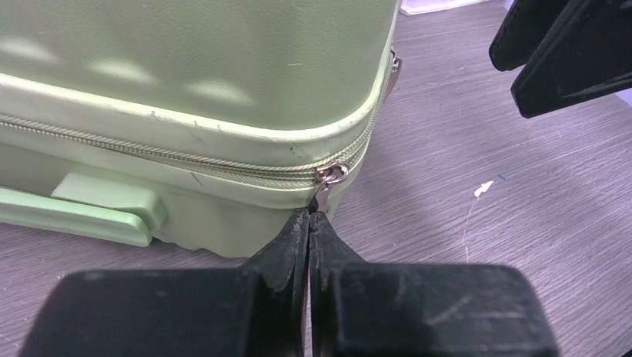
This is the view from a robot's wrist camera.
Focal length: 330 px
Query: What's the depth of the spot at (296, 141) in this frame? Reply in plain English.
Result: The spot at (296, 141) has a depth from the camera of 11.6 centimetres.
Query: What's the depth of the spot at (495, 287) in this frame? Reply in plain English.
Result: The spot at (495, 287) has a depth from the camera of 3.3 centimetres.
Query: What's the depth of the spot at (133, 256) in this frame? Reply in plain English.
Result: The spot at (133, 256) has a depth from the camera of 22.7 centimetres.
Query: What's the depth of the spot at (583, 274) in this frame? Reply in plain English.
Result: The spot at (583, 274) has a depth from the camera of 26.9 centimetres.
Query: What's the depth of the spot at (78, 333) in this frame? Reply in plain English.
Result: The spot at (78, 333) has a depth from the camera of 3.0 centimetres.
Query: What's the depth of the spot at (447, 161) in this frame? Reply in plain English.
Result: The spot at (447, 161) has a depth from the camera of 31.9 centimetres.
